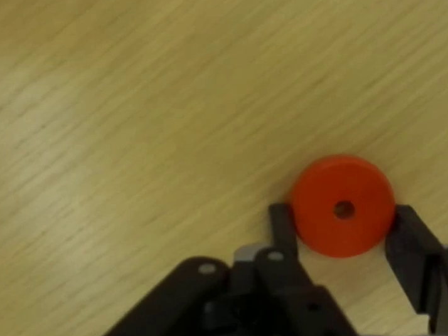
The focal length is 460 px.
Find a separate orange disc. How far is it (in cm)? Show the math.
Location: (341, 196)
Edge pixels: (332, 155), (354, 255)
Apparent span = √((354 − 332)² + (255 − 155)²) = 102 px
Physical span ≈ 3.7 cm
Distance = focal length × physical span ÷ apparent span = 460 × 3.7 ÷ 102 = 16.7 cm
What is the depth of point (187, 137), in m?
0.162
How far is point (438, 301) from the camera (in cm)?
12.5
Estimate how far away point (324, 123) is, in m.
0.161
